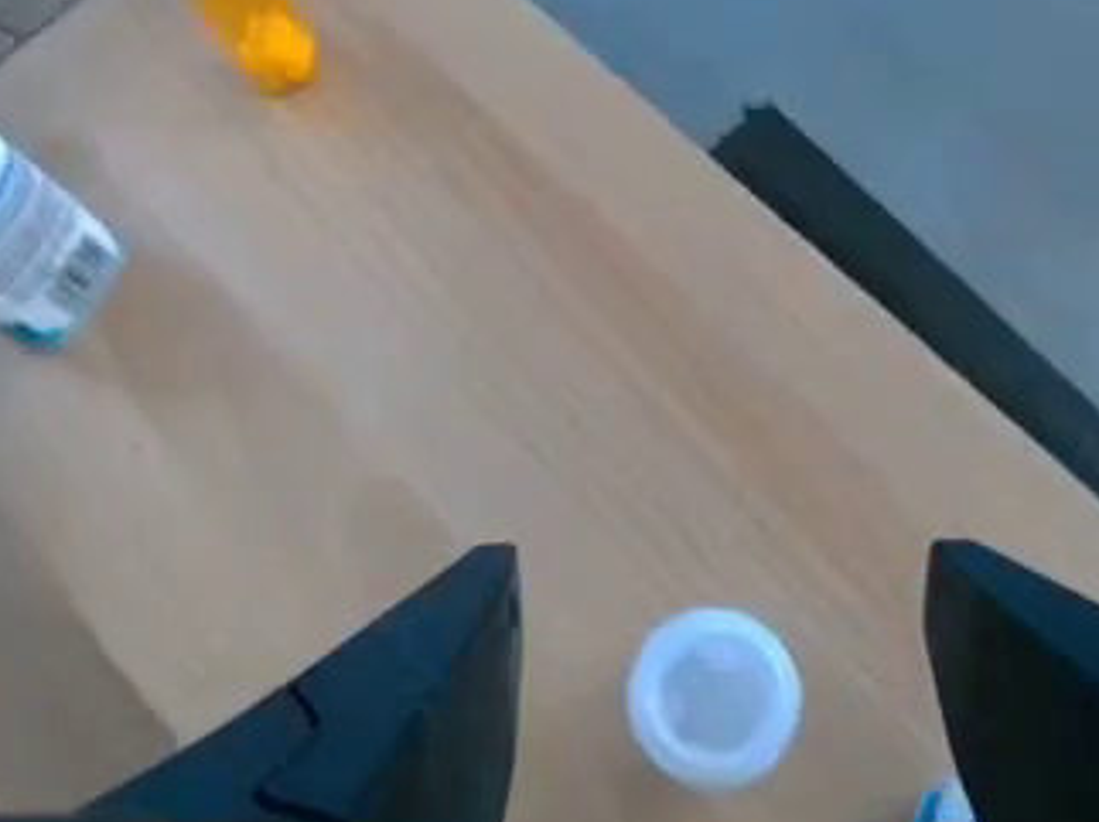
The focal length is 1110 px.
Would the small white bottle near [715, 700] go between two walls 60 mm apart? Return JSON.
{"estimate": true}
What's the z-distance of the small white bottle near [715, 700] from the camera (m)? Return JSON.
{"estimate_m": 0.196}
